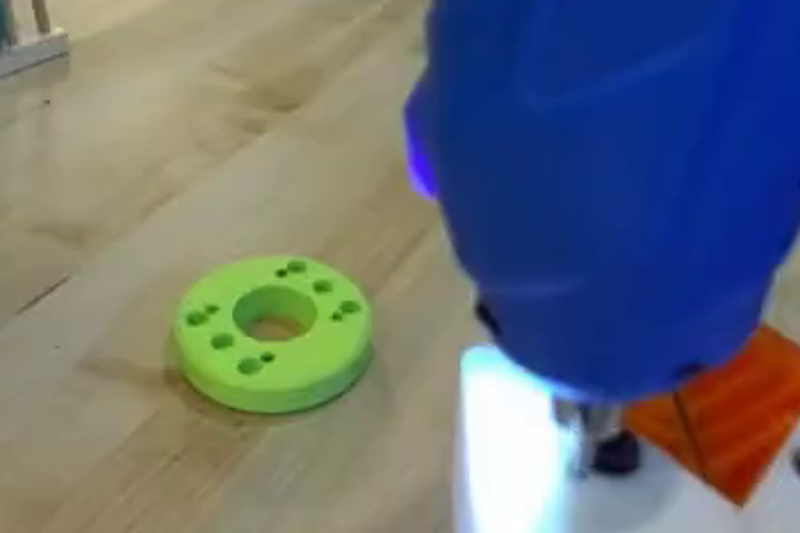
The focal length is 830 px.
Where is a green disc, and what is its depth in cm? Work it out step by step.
Pixel: (274, 317)
Endpoints: (174, 333), (370, 333)
Span in the image = 370 - 174 = 196 px
Physical span ≈ 8.5 cm
Distance from the camera = focal length · physical span / span in the image = 830 · 8.5 / 196 = 36.0 cm
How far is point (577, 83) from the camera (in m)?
0.088
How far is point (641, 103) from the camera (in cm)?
8.6
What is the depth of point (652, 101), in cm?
8.6
